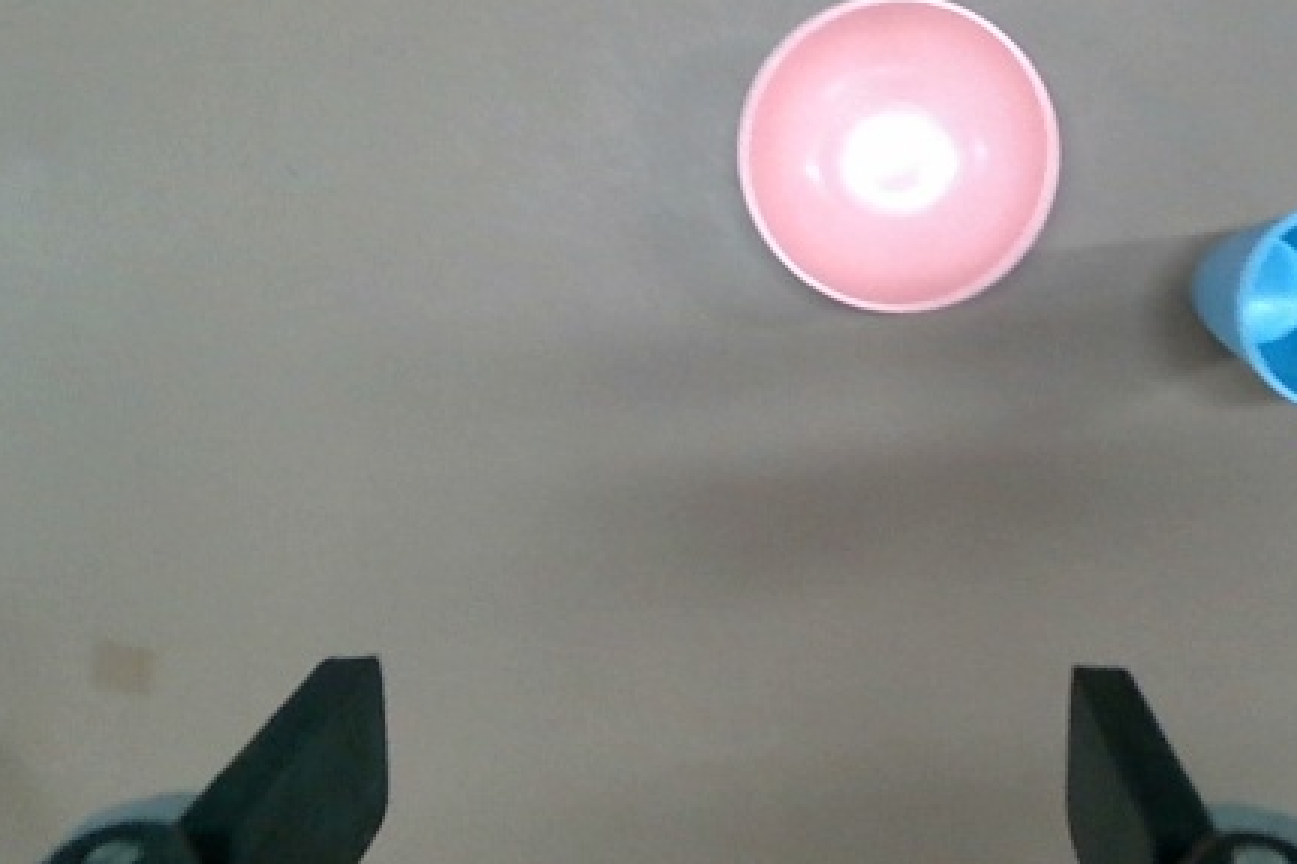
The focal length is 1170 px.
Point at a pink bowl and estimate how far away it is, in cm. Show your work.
Position in the image: (898, 124)
Opposite edges: (786, 40), (1012, 266)
Apparent size = sqrt((1012 - 786)^2 + (266 - 40)^2) = 320 px
True size: about 13.6 cm
Distance = focal length * true size / apparent size = 1170 * 13.6 / 320 = 49.7 cm
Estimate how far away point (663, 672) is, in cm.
56.5
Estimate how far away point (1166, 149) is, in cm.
54.7
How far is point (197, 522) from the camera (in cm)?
56.7
